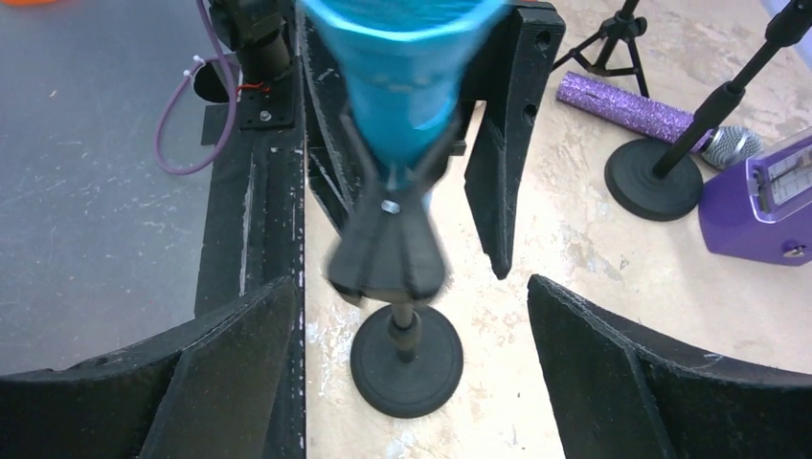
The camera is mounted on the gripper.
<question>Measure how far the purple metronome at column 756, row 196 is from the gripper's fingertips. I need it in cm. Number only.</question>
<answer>43.7</answer>
